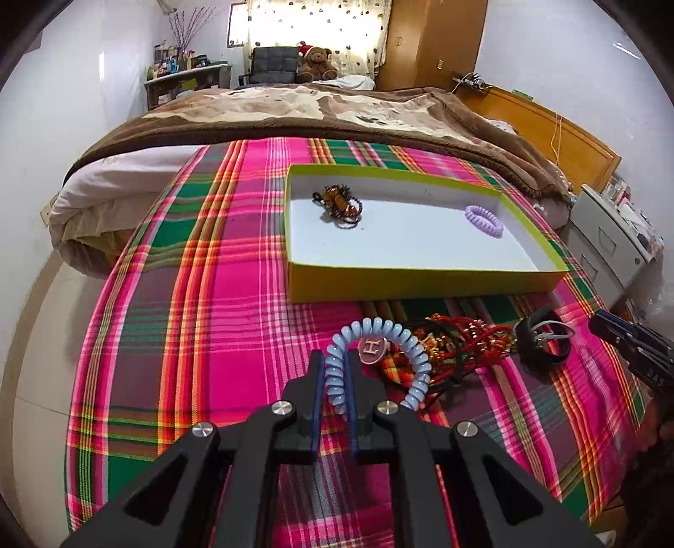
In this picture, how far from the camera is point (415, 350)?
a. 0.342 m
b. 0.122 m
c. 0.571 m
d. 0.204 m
b
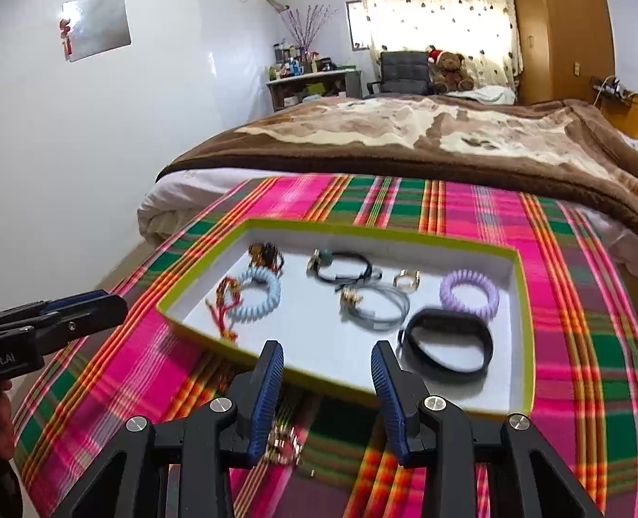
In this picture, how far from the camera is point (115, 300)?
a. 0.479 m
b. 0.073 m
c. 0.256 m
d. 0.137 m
d
